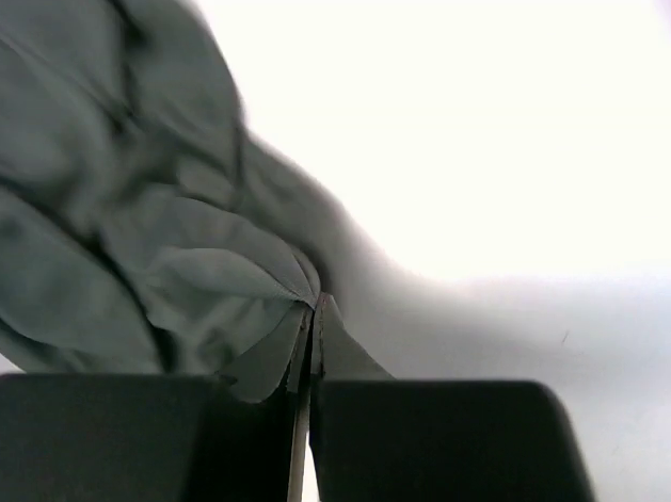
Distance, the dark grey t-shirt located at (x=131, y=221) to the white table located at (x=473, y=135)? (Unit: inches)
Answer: 8.7
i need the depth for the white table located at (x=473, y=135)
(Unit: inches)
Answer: 9.3
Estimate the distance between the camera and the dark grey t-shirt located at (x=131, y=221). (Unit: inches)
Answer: 10.8
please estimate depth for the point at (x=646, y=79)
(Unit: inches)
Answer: 8.2
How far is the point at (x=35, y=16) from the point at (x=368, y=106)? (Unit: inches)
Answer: 9.4
